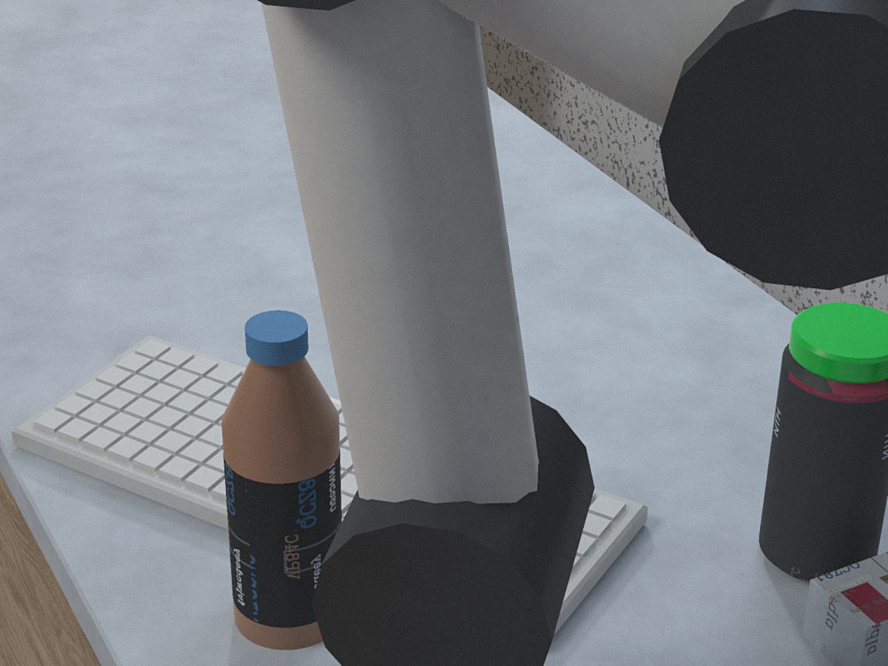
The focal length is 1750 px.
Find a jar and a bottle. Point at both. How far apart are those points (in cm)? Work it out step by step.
Jar: at (829, 442), depth ≈ 89.8 cm
Bottle: at (280, 484), depth ≈ 84.7 cm
Offset in the image plane ≈ 27.8 cm
Depth offset = 89.8 − 84.7 = 5.1 cm
Total distance = √(offset in the image plane² + depth offset²) = √(27.8² + 5.1²) = 28.3 cm
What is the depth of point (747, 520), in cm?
100.0
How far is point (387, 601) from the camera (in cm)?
69.6
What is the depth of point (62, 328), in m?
1.174
